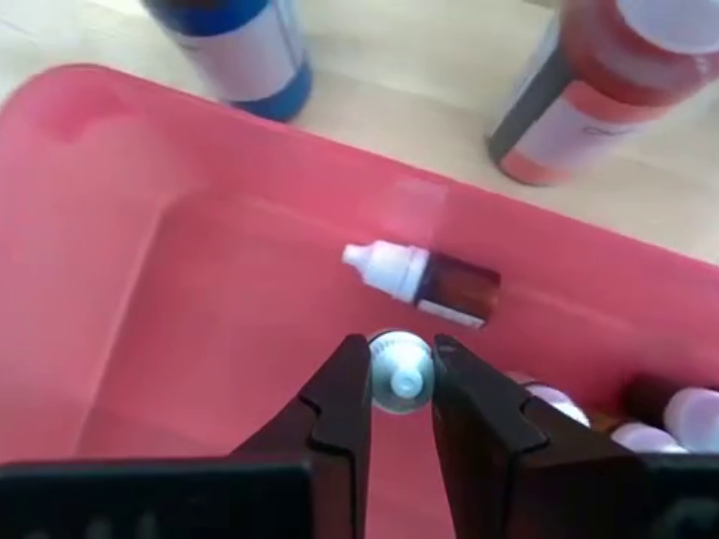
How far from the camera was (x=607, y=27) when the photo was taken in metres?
0.089

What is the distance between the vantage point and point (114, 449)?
0.533 feet

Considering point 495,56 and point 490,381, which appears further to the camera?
point 495,56

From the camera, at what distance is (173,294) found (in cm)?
16.6

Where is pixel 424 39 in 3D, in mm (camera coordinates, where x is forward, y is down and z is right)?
(171, -81, 23)

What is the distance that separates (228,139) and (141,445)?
0.359ft

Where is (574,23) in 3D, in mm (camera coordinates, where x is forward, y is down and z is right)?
(97, -50, 43)

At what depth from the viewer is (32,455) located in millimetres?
150

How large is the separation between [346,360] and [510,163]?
0.317 ft

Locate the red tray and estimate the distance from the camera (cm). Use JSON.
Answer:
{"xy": [96, 316], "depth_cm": 16.3}

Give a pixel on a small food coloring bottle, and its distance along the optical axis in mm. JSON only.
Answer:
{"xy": [397, 369], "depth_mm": 101}

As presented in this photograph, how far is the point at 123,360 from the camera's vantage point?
164mm

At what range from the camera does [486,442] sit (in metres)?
0.067

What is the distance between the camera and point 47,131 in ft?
0.361

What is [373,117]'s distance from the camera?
6.67 inches

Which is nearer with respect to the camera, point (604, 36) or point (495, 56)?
point (604, 36)

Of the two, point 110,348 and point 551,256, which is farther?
point 110,348

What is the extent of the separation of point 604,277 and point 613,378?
0.041 metres

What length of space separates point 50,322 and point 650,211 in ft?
0.632
